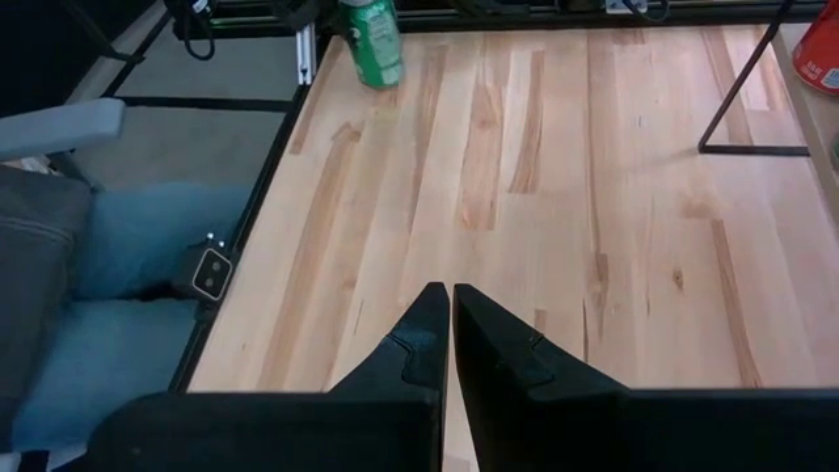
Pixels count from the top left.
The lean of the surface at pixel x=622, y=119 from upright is 90°.
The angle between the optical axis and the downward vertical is 31°.
